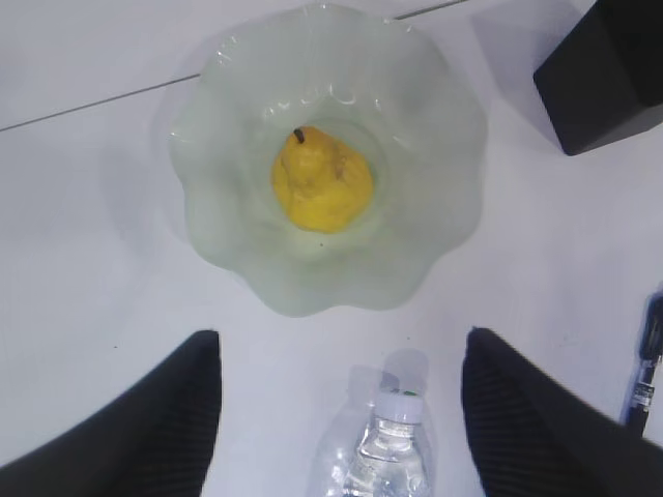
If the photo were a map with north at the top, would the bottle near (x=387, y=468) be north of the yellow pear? no
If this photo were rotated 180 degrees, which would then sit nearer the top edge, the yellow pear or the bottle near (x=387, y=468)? the bottle
